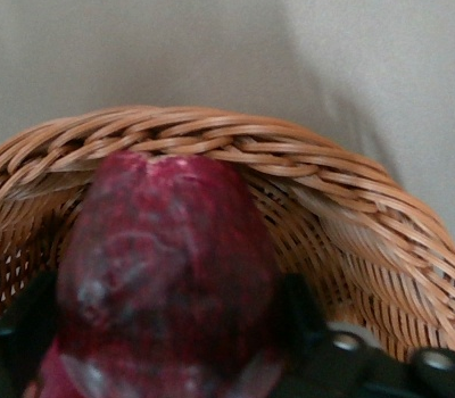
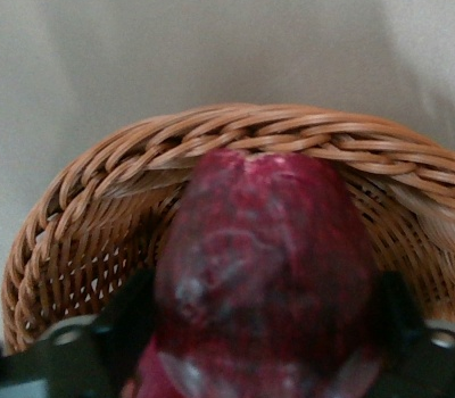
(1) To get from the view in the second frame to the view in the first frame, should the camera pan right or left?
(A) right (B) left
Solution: (A)
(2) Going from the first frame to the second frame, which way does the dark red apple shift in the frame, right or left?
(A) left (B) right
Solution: (B)
